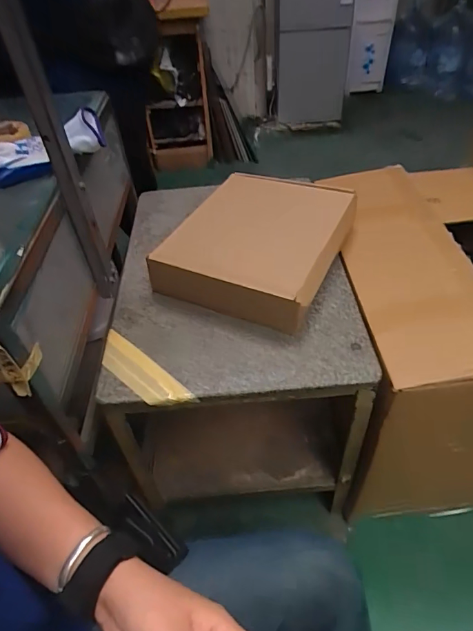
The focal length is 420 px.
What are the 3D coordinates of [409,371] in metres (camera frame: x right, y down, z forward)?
(0.242, 0.078, 0.591)

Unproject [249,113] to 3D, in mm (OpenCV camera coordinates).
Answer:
(74, -1111, 2333)

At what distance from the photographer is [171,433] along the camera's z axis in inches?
41.71

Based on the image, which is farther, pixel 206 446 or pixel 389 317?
pixel 206 446

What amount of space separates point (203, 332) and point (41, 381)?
0.873ft

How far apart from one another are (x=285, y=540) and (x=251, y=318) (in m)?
0.33

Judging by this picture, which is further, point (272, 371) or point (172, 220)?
point (172, 220)

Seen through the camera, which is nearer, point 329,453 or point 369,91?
point 329,453

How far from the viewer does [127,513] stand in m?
0.37

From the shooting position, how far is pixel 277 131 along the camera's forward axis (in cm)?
225.8

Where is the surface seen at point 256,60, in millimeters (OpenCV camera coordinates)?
(95, -1235, 2052)

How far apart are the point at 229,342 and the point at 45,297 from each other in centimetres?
27.8

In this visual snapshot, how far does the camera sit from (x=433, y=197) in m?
0.91

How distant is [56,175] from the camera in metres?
0.56

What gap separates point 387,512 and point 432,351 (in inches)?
18.96

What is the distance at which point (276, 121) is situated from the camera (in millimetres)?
2311

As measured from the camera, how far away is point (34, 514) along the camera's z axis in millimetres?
350

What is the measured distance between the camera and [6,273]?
1.425 ft

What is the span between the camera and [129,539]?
1.138 ft

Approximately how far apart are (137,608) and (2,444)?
17.8 cm

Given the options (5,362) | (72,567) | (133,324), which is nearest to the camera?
(72,567)

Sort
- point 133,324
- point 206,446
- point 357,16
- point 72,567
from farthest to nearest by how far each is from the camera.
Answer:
point 357,16 > point 206,446 > point 133,324 > point 72,567

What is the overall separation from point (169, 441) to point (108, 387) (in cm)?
49.1
